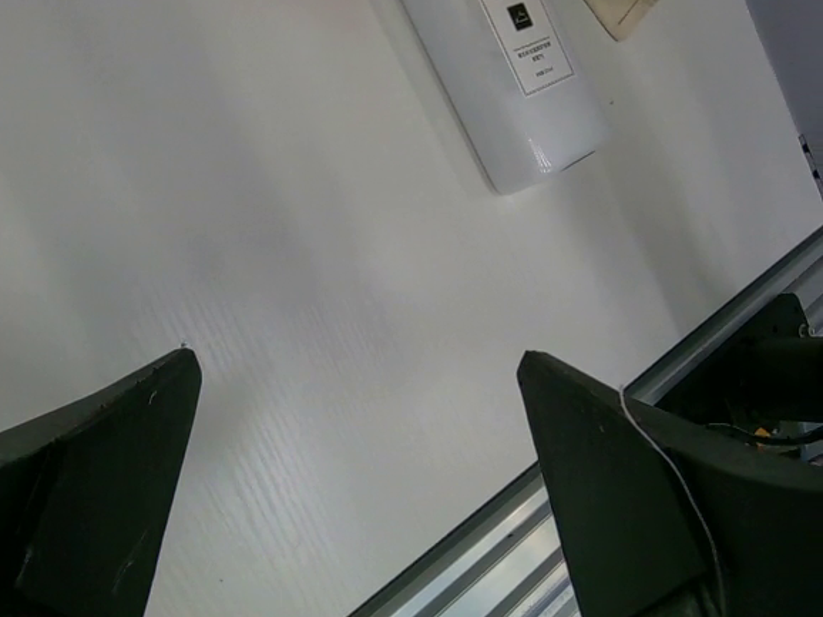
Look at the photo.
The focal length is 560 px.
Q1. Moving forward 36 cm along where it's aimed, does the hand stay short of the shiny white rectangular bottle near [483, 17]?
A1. no

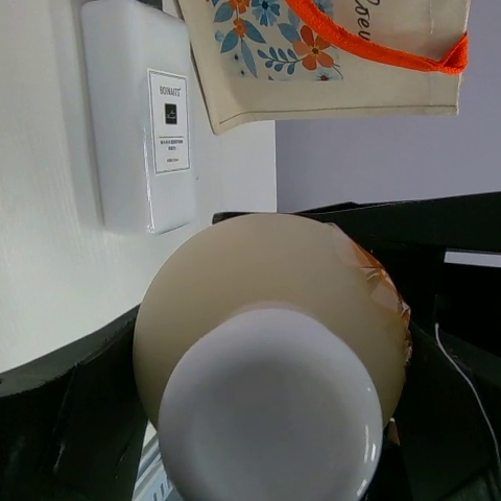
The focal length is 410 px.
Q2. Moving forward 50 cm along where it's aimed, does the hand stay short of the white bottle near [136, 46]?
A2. no

